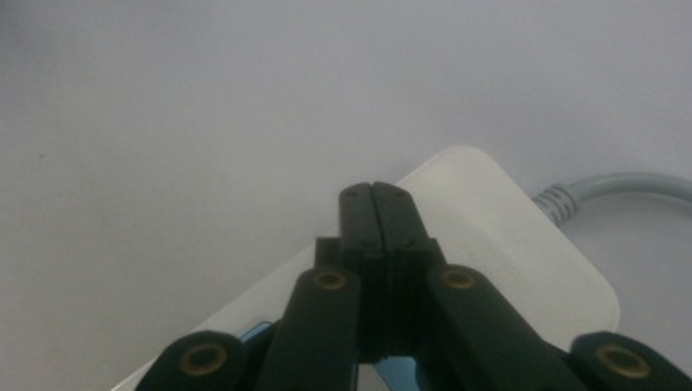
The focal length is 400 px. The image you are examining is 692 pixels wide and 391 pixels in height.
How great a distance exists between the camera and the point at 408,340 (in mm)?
82

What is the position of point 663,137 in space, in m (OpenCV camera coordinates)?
(0.130, -0.024, 0.164)

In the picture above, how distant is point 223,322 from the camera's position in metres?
0.113

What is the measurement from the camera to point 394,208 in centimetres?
9.3

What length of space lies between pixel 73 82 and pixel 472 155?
0.173 m

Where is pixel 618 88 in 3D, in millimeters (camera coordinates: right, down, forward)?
(117, -46, 171)

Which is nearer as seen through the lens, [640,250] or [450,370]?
[450,370]

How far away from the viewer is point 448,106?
0.169 meters

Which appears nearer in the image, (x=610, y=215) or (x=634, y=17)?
(x=610, y=215)

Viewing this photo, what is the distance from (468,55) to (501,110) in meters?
0.030

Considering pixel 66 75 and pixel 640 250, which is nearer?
pixel 640 250

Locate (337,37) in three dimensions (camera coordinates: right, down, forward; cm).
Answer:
(-0.4, -7.2, 17.9)

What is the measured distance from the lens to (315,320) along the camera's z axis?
6.2cm

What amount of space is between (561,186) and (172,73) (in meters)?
0.165

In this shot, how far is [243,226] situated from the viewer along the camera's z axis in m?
0.153

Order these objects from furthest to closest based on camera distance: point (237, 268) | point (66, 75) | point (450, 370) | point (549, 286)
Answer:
point (66, 75) > point (237, 268) > point (549, 286) > point (450, 370)

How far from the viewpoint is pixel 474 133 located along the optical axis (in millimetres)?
165

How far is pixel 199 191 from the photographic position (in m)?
0.157

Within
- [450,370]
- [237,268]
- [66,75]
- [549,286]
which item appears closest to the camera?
[450,370]

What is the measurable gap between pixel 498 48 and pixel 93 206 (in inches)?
7.26

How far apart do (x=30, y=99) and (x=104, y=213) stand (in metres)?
0.069

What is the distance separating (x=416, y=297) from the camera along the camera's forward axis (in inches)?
3.13

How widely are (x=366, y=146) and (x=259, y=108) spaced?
49 millimetres
